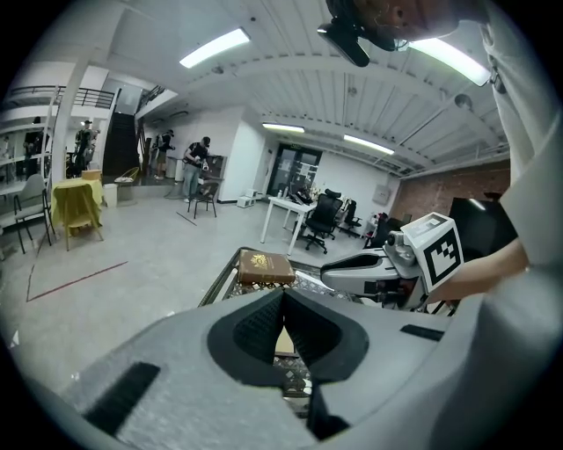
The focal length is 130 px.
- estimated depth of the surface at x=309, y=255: 224 cm
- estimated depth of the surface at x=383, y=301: 14 cm
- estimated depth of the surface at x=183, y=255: 131 cm
